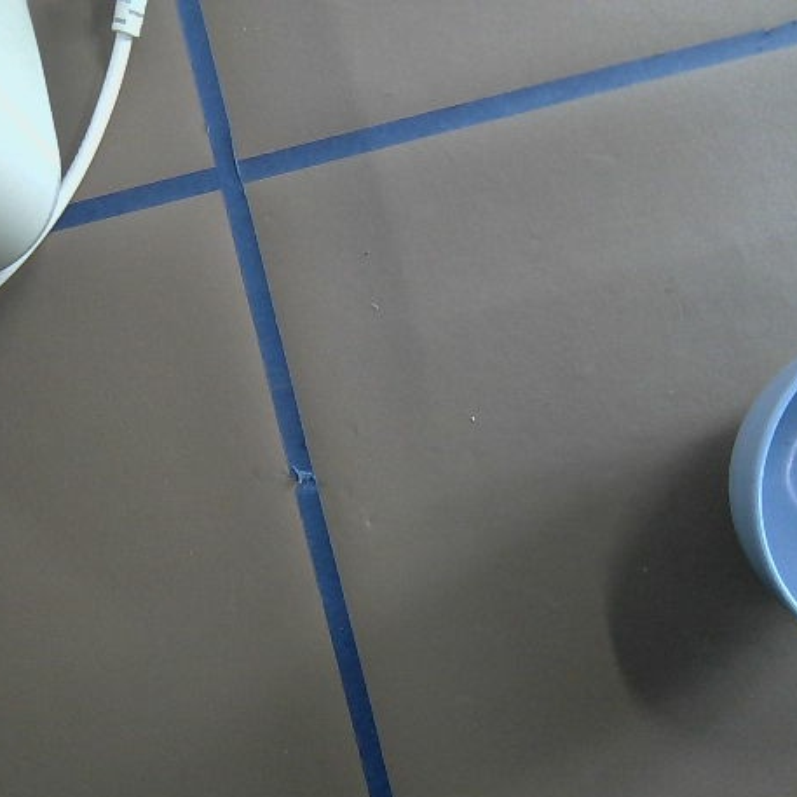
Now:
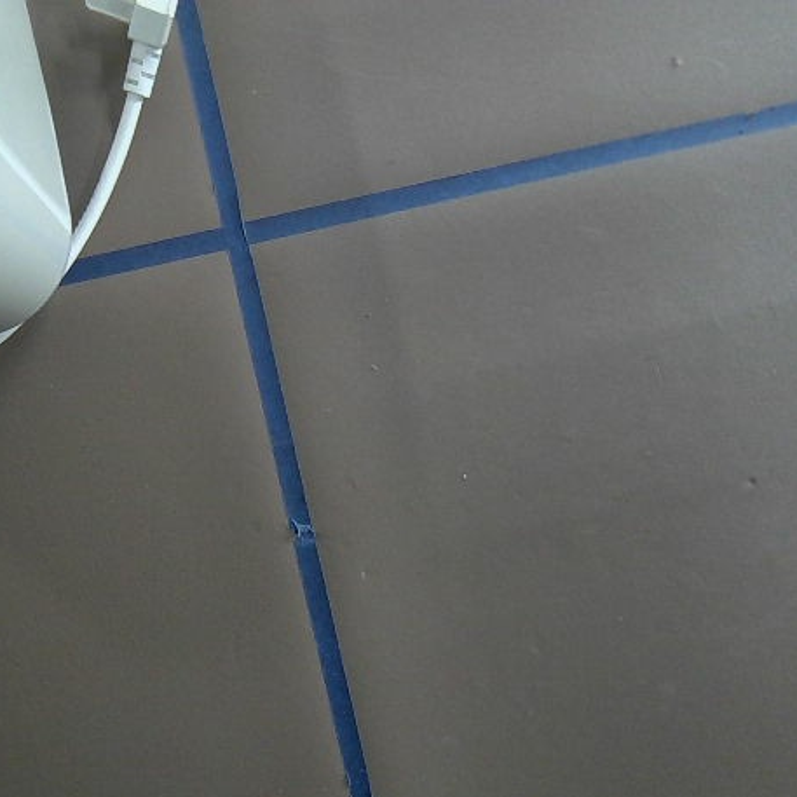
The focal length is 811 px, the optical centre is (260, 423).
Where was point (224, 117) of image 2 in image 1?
[215, 56]
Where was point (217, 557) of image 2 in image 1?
[216, 504]
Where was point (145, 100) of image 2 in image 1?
[134, 39]
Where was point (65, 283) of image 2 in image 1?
[59, 228]
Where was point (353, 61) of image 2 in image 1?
out of view
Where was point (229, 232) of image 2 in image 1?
[222, 172]
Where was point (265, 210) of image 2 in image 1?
[259, 147]
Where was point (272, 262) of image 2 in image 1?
[267, 201]
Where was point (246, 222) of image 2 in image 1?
[240, 161]
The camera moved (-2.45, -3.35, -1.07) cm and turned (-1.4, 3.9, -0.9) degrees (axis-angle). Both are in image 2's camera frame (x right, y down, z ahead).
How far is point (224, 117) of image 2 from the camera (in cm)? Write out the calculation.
In image 1: (215, 56)
Lens distortion: small
Without the rotation = (215, 56) rotated by (1.4, -3.9, 0.9) degrees = (165, 28)
Shift in y = 28 - 117 = -89 px
Pixels from centre = 28 - 423 = -395 px
Depth = (focal length · move down - pixels from centre · move ahead) / shift = (811 · (-3.35) - (-395) · (-1.07)) / (-89) = (-2716.85 - 422.65) / (-89) = -3139.5 / (-89) = 35.3 cm
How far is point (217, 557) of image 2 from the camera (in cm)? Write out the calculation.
In image 1: (216, 504)
Lens distortion: small
Without the rotation = (216, 504) rotated by (1.4, -3.9, 0.9) degrees = (159, 483)
Shift in y = 483 - 557 = -74 px
Pixels from centre = 483 - 423 = 60 px
Depth = (focal length · move down - pixels from centre · move ahead) / shift = (811 · (-3.35) - 60 · (-1.07)) / (-74) = (-2716.85 - (-64.2)) / (-74) = -2652.65 / (-74) = 35.8 cm
